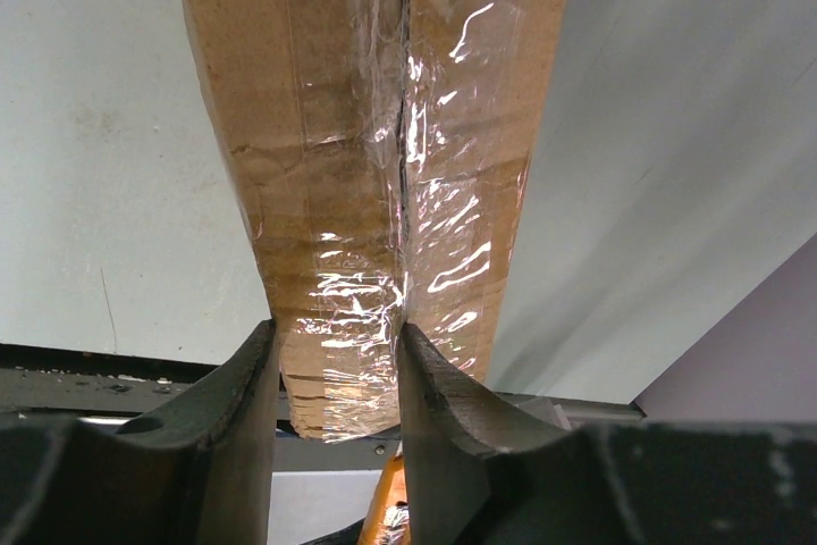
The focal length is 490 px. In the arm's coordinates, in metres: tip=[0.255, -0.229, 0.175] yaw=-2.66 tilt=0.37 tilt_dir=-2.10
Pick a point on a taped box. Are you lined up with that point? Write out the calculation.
Taped box: pixel (375, 97)
Where the gripper would land: (341, 331)
Offset right in the image ~ 0.010 m
Offset up in the image ~ 0.069 m
Image right, in the arm's axes = (cos(yaw), sin(yaw)) = (cos(-2.66), sin(-2.66)) = (-0.886, -0.463)
Image up, in the arm's axes = (-sin(yaw), cos(yaw)) = (0.463, -0.886)
Move = offset right * image right + offset up * image up = 0.010 * (-0.886, -0.463) + 0.069 * (0.463, -0.886) = (0.023, -0.066) m
Target = tip + move = (0.255, -0.229) + (0.023, -0.066) = (0.278, -0.295) m
Length of the move = sqrt(0.023**2 + (-0.066)**2) = 0.070 m
Lined up (within 0.02 m)? 0.070 >= 0.02, so no
